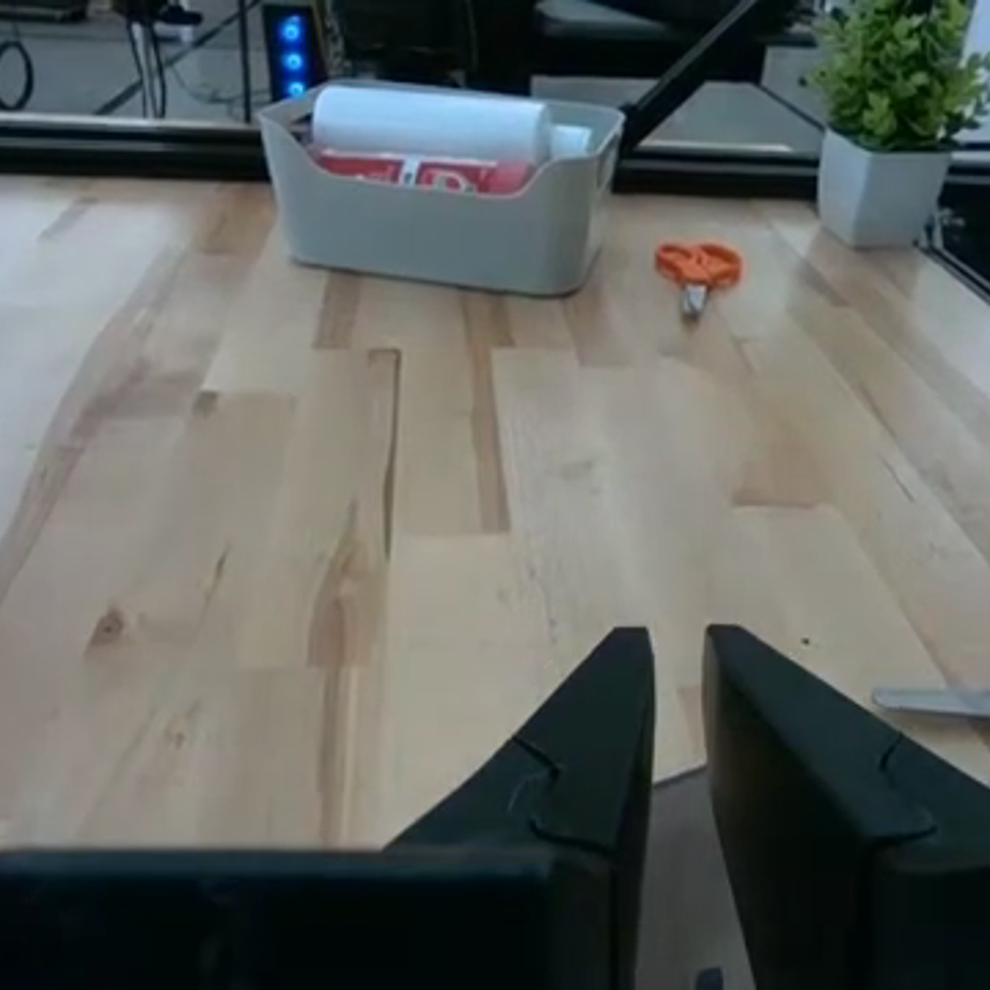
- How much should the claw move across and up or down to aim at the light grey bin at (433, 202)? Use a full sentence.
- You point straight at the light grey bin at (433, 202) after moving 10.3 centimeters left and 4.5 centimeters up.
